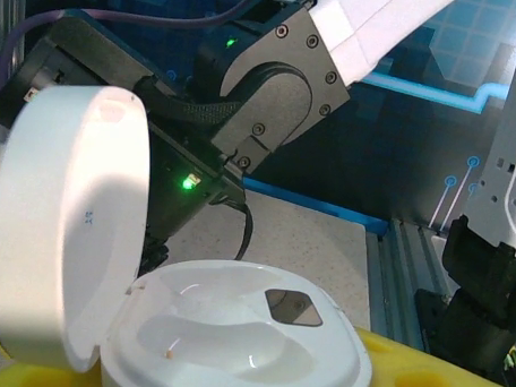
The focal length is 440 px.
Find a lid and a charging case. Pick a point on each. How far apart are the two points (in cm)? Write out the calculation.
Lid: pixel (52, 259), depth ≈ 4.9 cm
Charging case: pixel (233, 362), depth ≈ 5.9 cm
Gap across the image ≈ 2.6 cm
Depth gap = 5.9 - 4.9 = 1.0 cm
Distance = sqrt(gap across the image^2 + depth gap^2) = sqrt(2.6^2 + 1.0^2) = 2.8 cm
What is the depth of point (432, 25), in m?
0.618
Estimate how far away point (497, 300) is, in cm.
36.3
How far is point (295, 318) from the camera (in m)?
0.072
